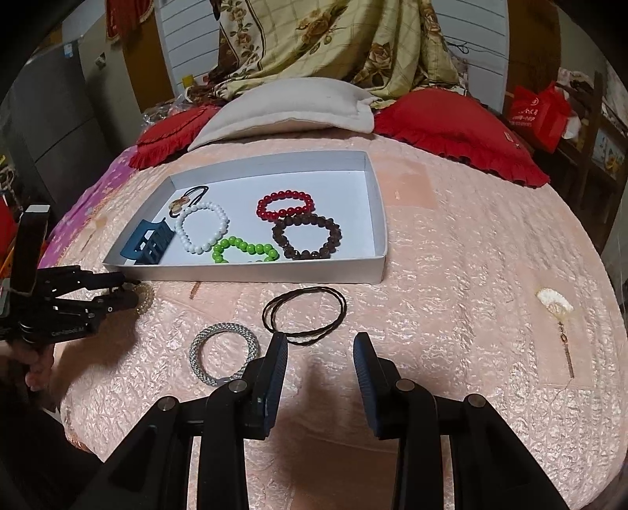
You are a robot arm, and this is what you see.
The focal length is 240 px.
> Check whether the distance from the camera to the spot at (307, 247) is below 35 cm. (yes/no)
yes
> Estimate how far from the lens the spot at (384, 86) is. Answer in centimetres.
I'd estimate 71.9 cm.
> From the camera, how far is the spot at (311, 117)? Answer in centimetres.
I'd estimate 37.9 cm.
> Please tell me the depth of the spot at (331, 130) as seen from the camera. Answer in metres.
0.434 m.
